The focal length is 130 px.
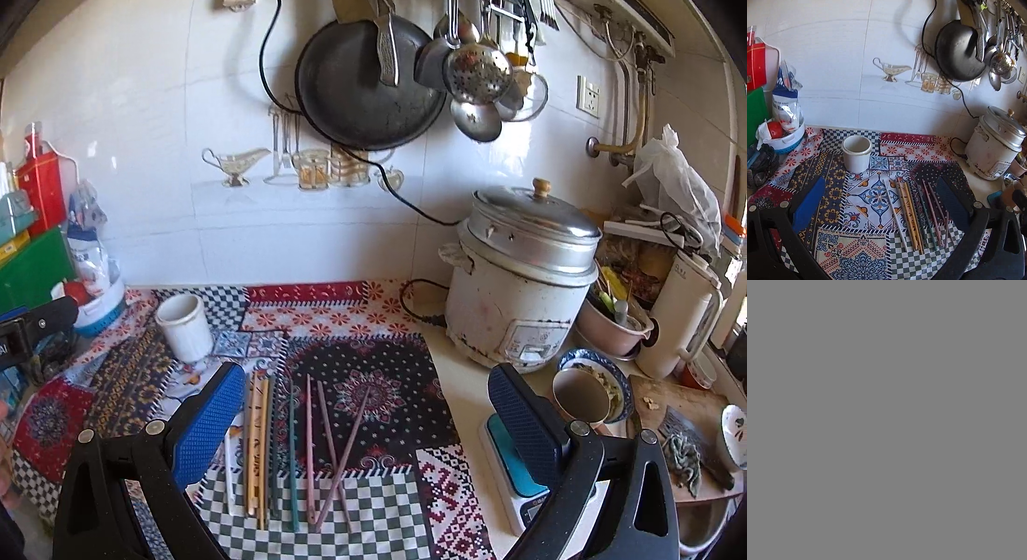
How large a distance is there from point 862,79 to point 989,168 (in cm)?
59.8

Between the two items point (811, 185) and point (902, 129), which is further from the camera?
point (902, 129)

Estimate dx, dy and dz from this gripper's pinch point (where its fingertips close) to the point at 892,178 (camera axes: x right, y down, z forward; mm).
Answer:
(25, 93, 290)

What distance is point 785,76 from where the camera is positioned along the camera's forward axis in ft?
0.889

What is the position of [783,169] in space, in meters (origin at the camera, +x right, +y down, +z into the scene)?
(-0.321, 0.093, 0.311)

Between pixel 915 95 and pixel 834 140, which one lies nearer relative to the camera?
pixel 915 95

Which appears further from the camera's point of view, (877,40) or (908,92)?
(908,92)

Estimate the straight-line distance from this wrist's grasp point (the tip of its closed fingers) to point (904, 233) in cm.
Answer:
25.8

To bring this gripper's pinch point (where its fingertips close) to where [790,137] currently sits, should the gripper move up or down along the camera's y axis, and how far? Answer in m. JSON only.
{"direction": "up", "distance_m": 0.041}

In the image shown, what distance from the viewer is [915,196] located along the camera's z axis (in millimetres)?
376

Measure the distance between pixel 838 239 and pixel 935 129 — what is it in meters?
0.549

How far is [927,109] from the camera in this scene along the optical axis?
506 millimetres

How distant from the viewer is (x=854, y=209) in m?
0.311

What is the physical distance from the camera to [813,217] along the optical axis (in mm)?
260

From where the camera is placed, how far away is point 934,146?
595mm

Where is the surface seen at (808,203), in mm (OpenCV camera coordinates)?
(-53, 44, 72)

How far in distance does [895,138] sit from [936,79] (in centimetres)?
29.1

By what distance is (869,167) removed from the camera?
441mm

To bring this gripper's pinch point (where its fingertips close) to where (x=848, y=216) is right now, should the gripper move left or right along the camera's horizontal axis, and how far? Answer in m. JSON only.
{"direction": "left", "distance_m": 0.090}

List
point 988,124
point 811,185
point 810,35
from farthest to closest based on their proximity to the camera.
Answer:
1. point 988,124
2. point 810,35
3. point 811,185

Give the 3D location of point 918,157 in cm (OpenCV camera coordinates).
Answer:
(12.6, 7.2, 51.7)

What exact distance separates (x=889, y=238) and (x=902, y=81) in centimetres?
48.1

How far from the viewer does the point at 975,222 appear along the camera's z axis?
0.053 metres

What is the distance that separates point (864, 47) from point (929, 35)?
22.4cm

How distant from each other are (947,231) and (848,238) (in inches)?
10.61

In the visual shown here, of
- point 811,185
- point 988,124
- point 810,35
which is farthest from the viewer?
point 988,124

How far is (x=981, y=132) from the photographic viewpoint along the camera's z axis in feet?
1.377
